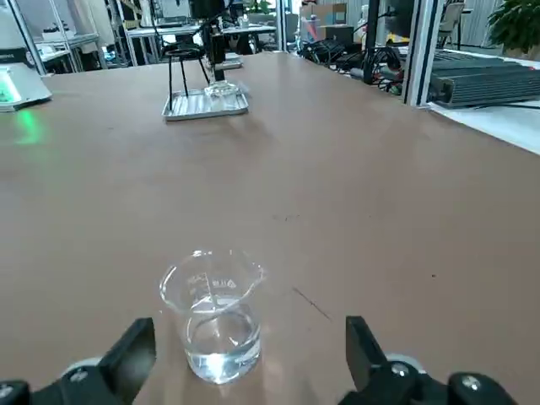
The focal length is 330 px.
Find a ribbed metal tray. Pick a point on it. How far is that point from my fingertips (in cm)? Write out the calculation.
Where the fingertips would meet: pixel (253, 318), depth ≈ 15.6 cm
Ribbed metal tray: pixel (199, 105), depth ≈ 80.7 cm
Ahead = object depth - fingertip depth = 80.7 - 15.6 = 65.1 cm
Right of the fingertips ≈ -16.8 cm
Down from the fingertips ≈ -29.9 cm
Straight-line distance = sqrt(ahead^2 + right^2 + down^2) = sqrt(65.1^2 + (-16.8)^2 + (-29.9)^2) = 73.6 cm
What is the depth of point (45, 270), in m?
0.320
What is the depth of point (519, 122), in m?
0.625
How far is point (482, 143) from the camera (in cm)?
53.5
